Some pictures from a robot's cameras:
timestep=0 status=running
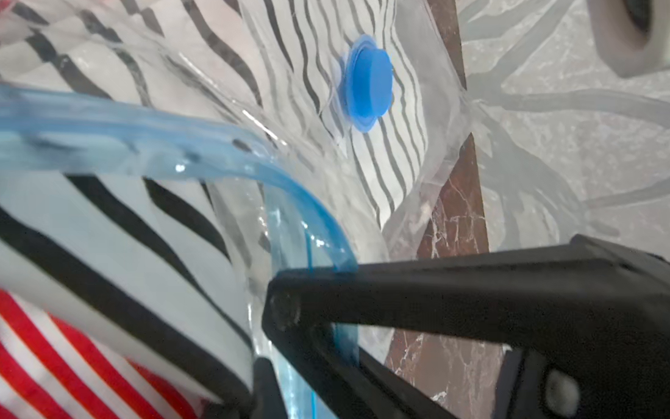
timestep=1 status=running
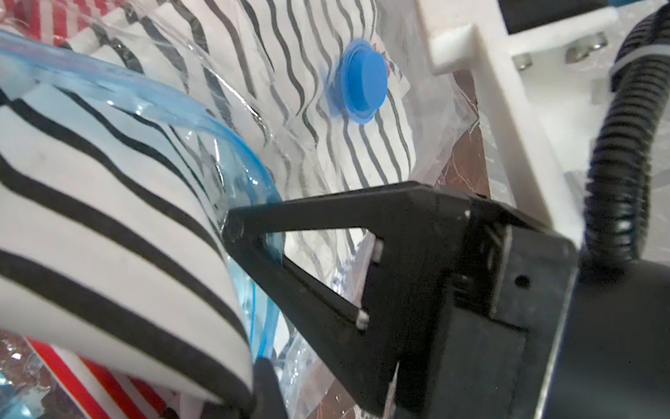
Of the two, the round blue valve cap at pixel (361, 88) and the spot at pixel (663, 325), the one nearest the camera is the spot at pixel (663, 325).
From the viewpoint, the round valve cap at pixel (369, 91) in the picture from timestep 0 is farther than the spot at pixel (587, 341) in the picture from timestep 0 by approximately 18 centimetres.
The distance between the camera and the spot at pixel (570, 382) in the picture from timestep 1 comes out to 13 centimetres.
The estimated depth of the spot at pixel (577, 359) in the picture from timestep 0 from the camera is 9 centimetres.
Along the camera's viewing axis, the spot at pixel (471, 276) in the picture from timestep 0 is 10 centimetres out.
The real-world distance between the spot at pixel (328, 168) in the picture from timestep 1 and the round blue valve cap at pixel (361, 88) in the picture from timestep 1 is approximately 6 centimetres.
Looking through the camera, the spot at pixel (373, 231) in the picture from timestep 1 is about 14 centimetres away.
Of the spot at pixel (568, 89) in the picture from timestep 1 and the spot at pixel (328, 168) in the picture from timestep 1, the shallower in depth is the spot at pixel (568, 89) in the picture from timestep 1.
